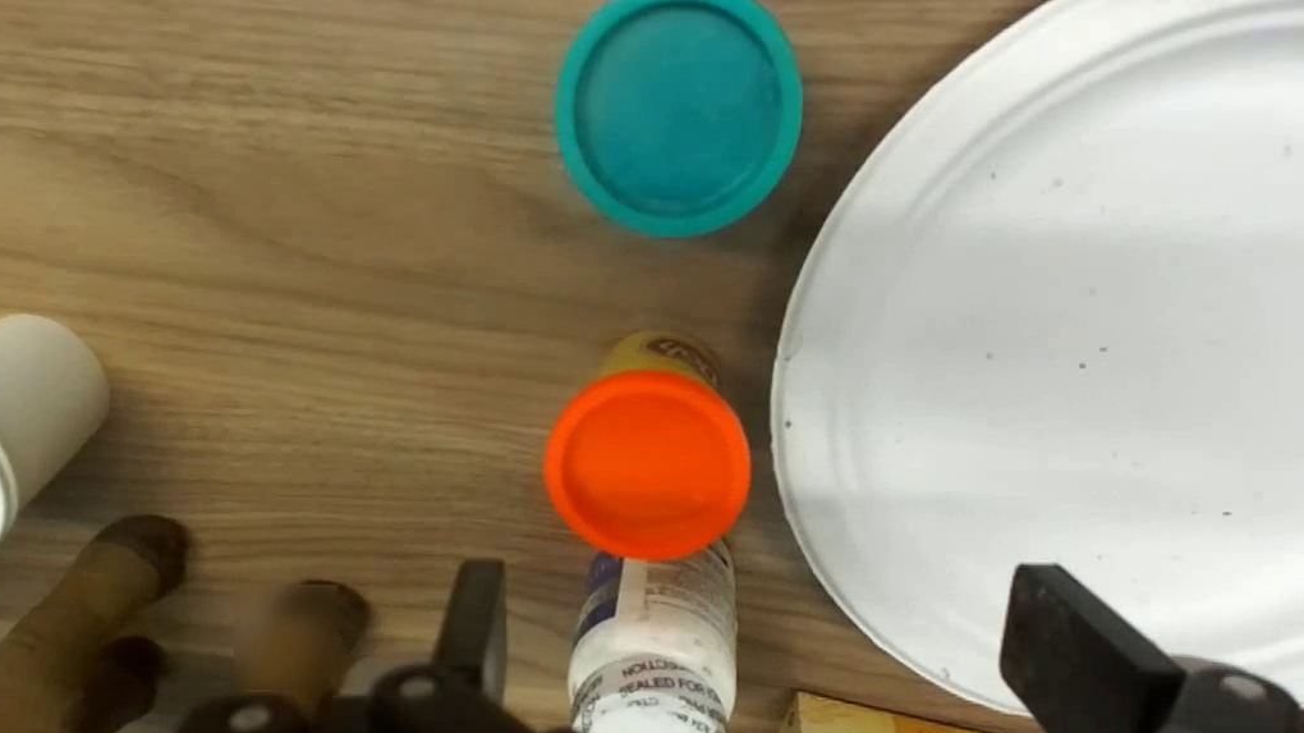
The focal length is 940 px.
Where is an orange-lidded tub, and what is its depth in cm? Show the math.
Location: (650, 462)
Edges: (578, 391), (736, 521)
Span in the image = sqrt((736 - 578)**2 + (521 - 391)**2) = 205 px
Real span ~ 5.1 cm
Distance from the camera = focal length * real span / span in the image = 940 * 5.1 / 205 = 23.4 cm
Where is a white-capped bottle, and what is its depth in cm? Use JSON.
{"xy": [662, 664], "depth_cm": 23.3}
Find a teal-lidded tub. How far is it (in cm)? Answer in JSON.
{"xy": [679, 114], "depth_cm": 19.6}
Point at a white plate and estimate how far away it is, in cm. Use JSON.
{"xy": [872, 424], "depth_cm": 26.9}
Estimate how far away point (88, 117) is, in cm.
26.5
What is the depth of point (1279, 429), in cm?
26.0
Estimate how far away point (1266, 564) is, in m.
0.279
